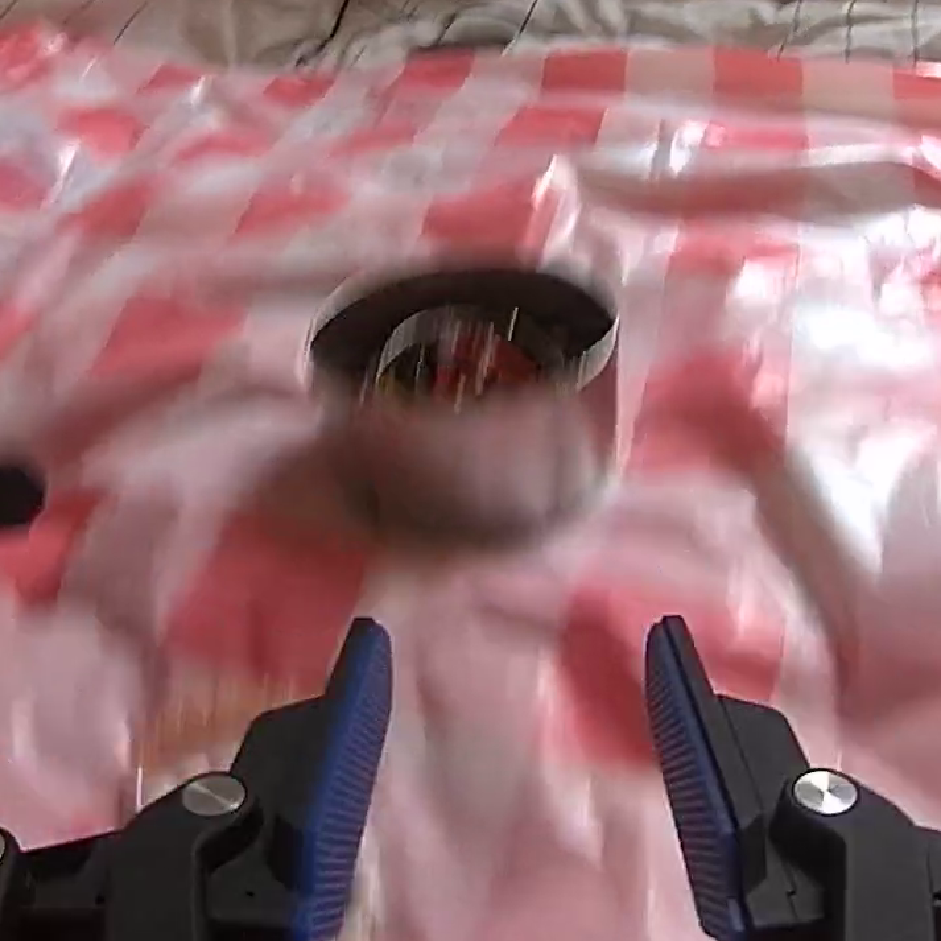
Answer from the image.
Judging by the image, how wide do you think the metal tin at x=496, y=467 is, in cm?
Around 8.7 centimetres, I'd say.
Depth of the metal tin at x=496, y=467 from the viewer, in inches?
About 9.1 inches from the camera.
